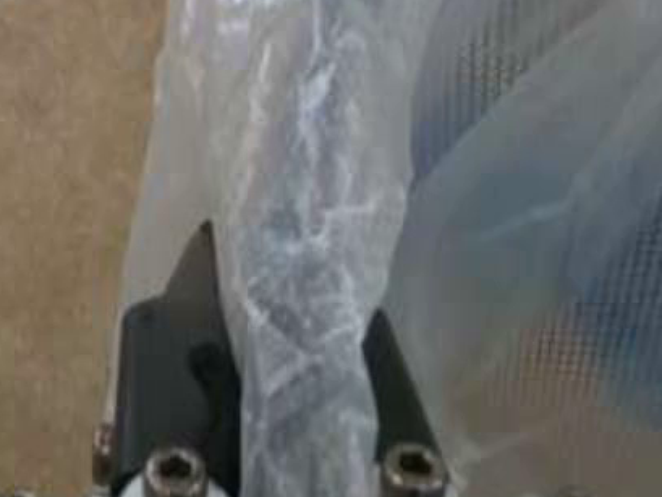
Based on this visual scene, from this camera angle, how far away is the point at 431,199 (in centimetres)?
20.4

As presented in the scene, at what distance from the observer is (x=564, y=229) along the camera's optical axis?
218 millimetres

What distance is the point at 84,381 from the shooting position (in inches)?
18.48

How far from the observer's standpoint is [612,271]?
0.735 feet

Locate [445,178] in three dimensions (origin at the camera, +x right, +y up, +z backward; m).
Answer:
(0.027, 0.012, -0.201)

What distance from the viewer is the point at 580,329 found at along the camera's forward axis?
0.766 feet

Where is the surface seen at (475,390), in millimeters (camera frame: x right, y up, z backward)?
(41, -32, -243)

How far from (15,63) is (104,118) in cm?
7.7

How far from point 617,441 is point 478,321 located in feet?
0.16

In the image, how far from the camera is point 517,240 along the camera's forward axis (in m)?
0.22

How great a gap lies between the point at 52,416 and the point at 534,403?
30.6cm

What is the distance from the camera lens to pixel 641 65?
0.640 ft

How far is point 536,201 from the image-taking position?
21.3 centimetres

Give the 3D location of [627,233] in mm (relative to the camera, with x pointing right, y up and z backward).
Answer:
(74, 2, -218)

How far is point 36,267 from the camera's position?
0.50 metres
